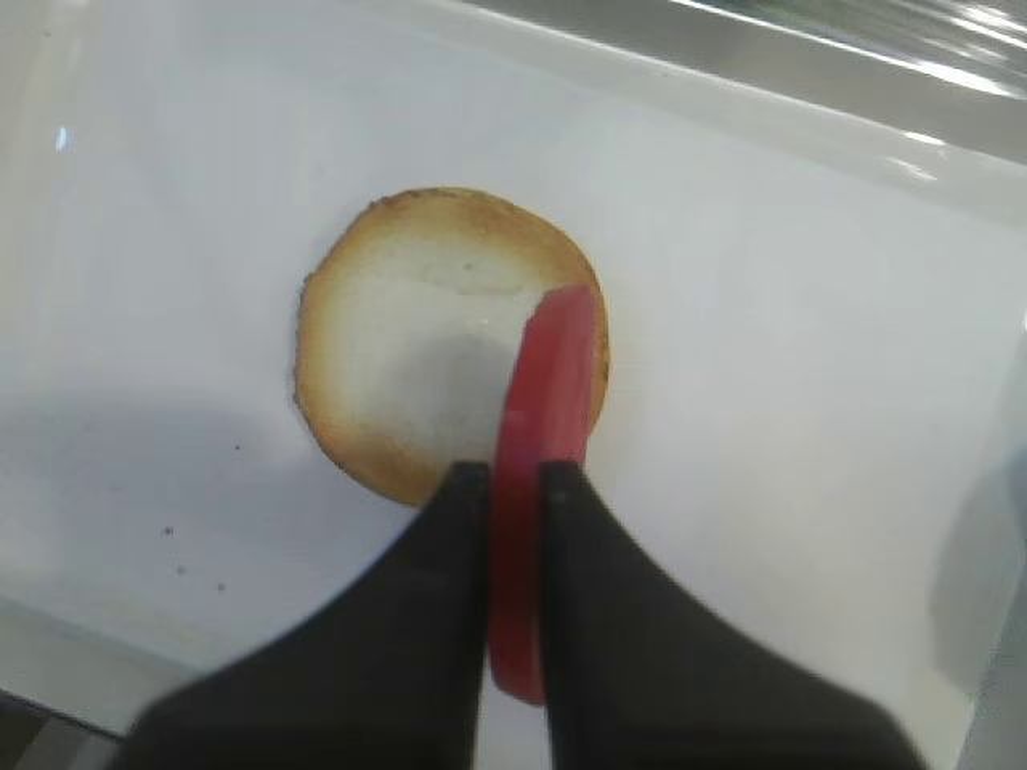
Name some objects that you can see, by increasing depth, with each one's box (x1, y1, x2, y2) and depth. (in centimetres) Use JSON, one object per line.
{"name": "round flat bread", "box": [295, 188, 608, 505], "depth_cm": 22.9}
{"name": "white tray", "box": [0, 0, 1027, 768], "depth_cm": 24.2}

